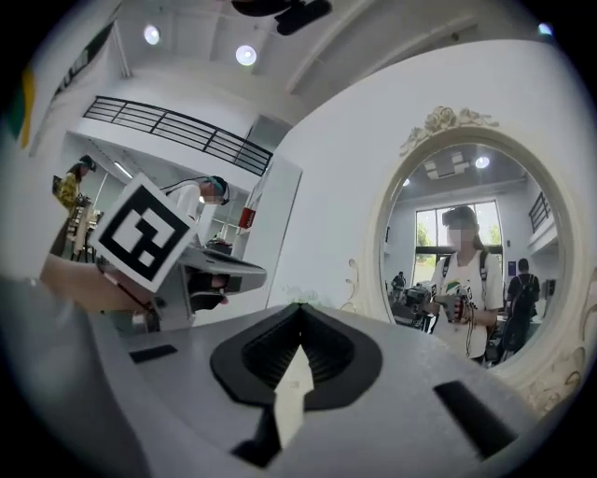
- Can you tell how far the spot at pixel 371,296 is from the camera, in cm? Format: JSON
- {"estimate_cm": 32.3}
- Can you tell how far the spot at pixel 220,168 is from the camera, in cm? Format: JSON
- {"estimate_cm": 286.5}
- Can you tell how far the spot at pixel 319,196 is from the camera, in cm? Format: JSON
- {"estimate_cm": 76.7}
- Can you tell how far the spot at pixel 241,323 is from the camera, in cm? Format: JSON
- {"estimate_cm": 7.3}
- Can you tell how far the spot at pixel 292,139 is from the camera, in cm? Format: JSON
- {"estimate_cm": 206.3}
